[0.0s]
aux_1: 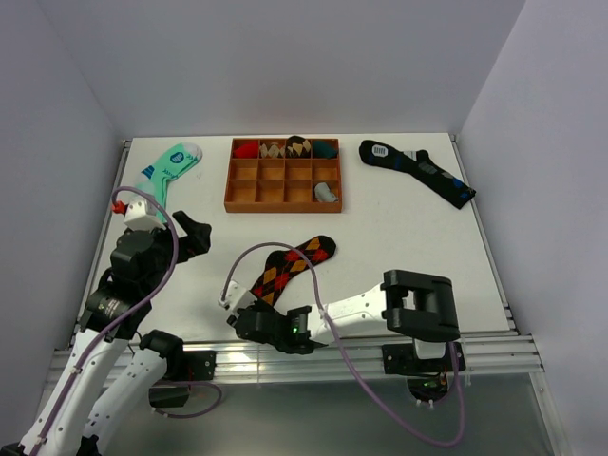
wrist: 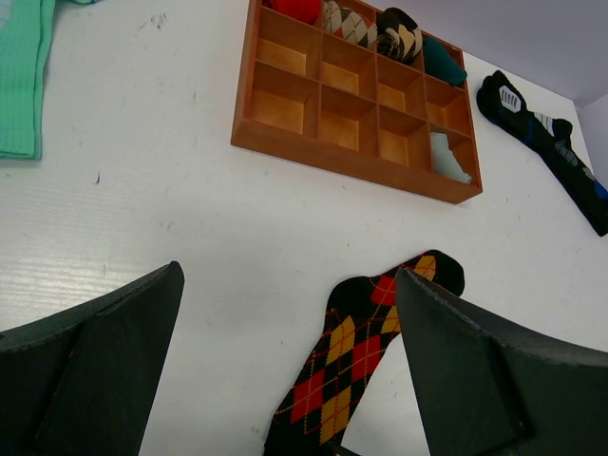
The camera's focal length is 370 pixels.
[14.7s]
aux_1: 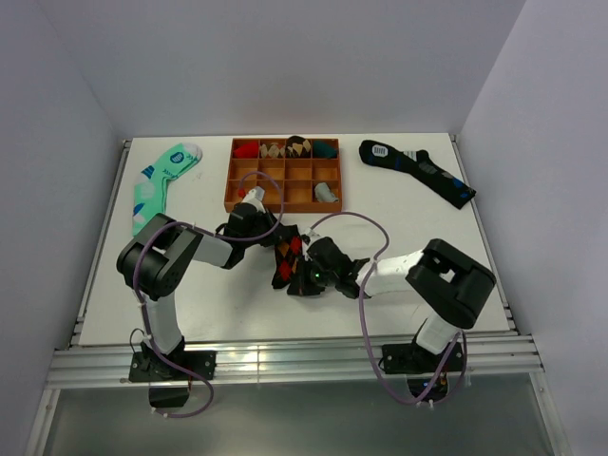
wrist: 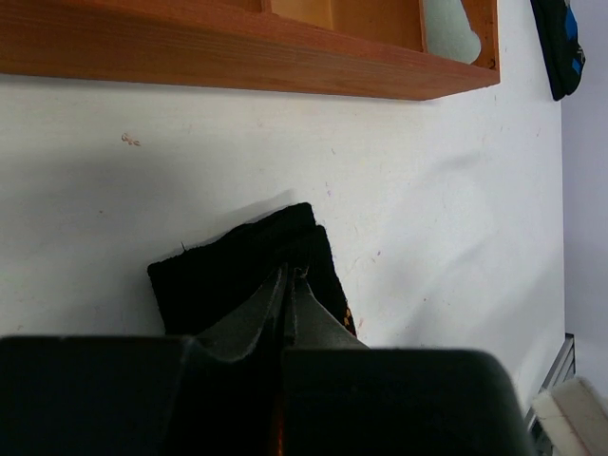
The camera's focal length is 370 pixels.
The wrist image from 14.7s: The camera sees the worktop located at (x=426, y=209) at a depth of 256 millimeters.
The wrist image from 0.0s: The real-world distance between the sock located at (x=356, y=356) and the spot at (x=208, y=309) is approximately 167 millimeters.
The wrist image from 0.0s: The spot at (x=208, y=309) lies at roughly 362 millimeters from the camera.
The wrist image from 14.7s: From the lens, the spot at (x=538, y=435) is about 458 millimeters away.
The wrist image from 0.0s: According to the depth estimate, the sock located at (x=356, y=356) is 402 millimeters from the camera.
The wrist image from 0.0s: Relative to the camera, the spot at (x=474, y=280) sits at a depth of 523 millimeters.
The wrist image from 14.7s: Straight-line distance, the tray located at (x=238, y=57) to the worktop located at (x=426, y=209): 185 millimeters.
